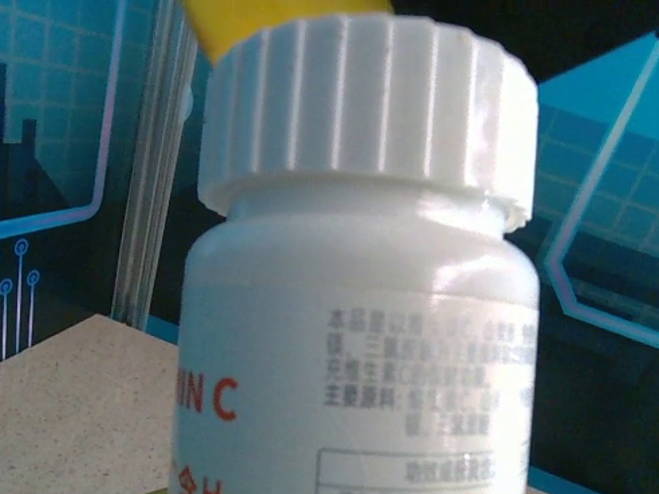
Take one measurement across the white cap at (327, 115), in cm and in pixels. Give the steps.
Real span ≈ 4.0 cm
Edge pixels: (206, 109), (537, 126)
Span in pixels = sqrt((537 - 206)^2 + (126 - 109)^2) = 331 px
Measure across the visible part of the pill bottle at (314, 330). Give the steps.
Real span ≈ 4.2 cm
Edge pixels: (180, 321), (535, 345)
Span in pixels = sqrt((535 - 180)^2 + (345 - 321)^2) = 356 px
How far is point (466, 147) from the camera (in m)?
0.054
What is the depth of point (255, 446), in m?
0.052
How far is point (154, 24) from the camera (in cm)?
58.7
